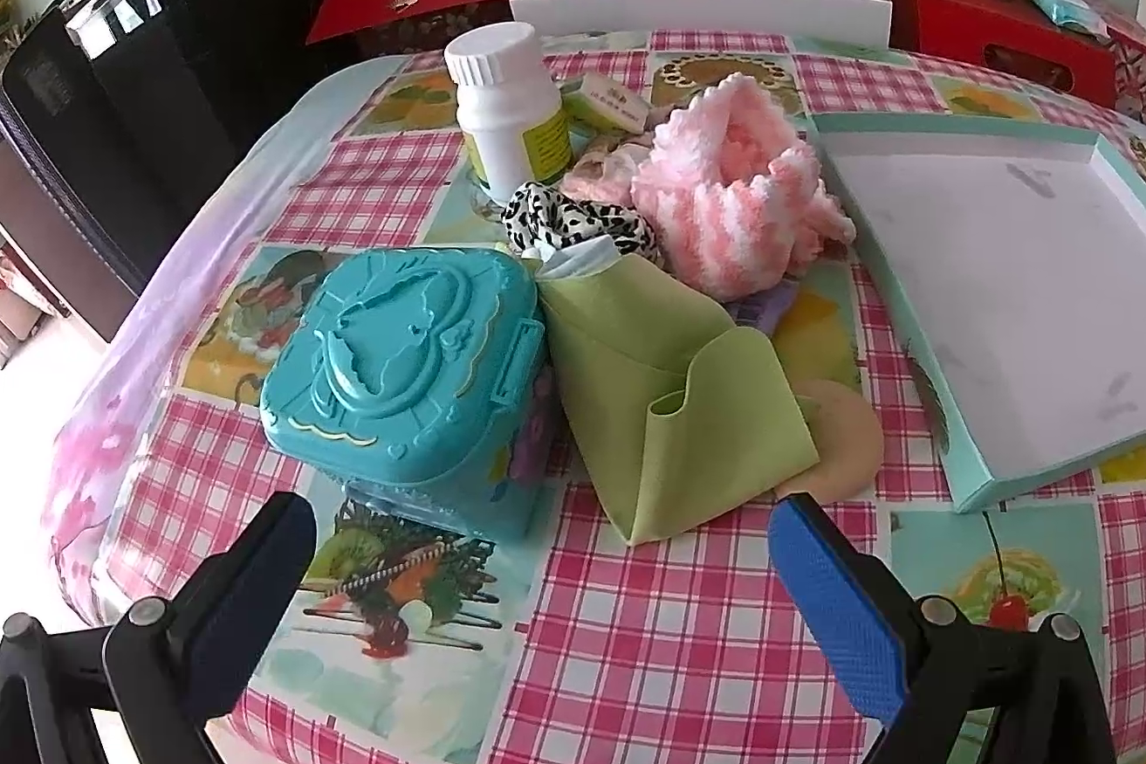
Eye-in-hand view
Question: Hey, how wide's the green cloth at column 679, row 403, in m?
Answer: 0.07 metres.

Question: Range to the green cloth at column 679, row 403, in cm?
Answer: 16 centimetres.

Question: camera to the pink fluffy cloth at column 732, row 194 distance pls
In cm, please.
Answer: 18 centimetres.

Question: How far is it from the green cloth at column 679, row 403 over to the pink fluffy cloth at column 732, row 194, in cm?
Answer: 8 centimetres.

